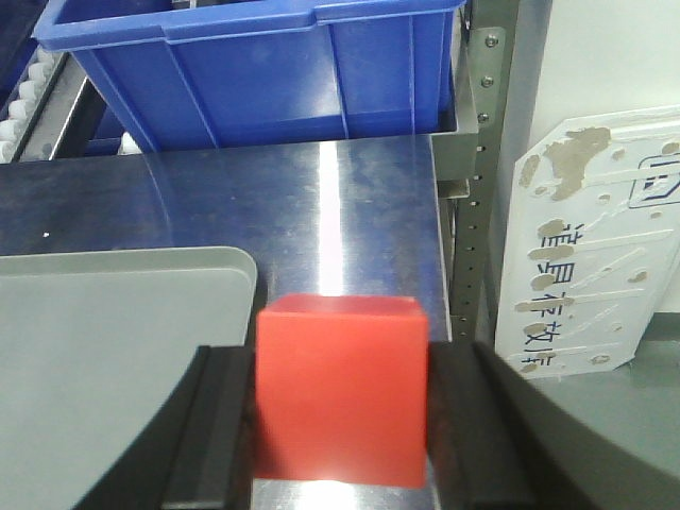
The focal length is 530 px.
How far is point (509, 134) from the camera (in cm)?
79.5
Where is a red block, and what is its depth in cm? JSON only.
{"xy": [341, 361], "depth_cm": 10.0}
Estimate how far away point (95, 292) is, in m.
0.41
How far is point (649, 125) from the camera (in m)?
0.73
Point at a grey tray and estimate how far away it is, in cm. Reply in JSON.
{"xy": [102, 328], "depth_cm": 39.3}
